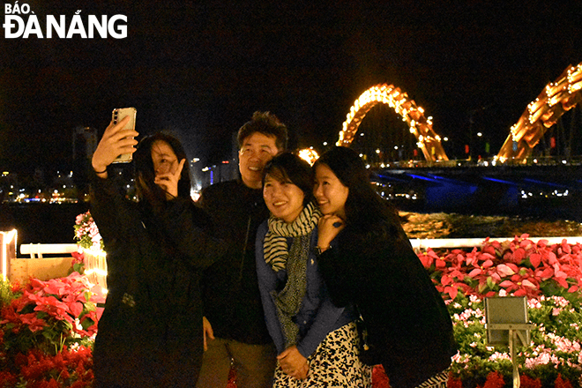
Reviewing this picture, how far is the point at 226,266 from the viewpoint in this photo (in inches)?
108

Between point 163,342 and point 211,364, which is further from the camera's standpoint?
point 211,364

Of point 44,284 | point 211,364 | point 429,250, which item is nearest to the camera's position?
point 211,364

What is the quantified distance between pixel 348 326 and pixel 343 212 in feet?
1.78

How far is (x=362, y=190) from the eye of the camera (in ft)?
8.35

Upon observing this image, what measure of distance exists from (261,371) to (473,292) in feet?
10.2

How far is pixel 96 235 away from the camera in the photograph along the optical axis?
5.46 metres

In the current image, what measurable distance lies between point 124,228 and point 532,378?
3.12 metres

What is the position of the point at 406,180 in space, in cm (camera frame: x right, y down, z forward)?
(975, -116, 4500)

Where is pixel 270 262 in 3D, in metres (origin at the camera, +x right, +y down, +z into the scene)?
(-0.10, 0.33, 2.55)

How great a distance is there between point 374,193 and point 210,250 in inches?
32.8

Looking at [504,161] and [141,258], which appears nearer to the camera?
[141,258]

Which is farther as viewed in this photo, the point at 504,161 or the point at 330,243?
the point at 504,161

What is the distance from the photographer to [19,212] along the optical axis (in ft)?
173

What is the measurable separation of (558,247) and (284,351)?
15.1 ft

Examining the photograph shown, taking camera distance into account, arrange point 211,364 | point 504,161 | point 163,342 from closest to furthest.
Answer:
point 163,342 → point 211,364 → point 504,161

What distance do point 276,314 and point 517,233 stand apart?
26.3 m

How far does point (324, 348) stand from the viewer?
2445 millimetres

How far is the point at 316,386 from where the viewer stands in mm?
2402

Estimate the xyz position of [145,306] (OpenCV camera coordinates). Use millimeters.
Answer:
(-626, 482, 2279)

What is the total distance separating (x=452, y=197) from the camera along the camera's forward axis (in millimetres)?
42500

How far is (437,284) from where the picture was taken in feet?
17.5

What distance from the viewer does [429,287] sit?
2498mm
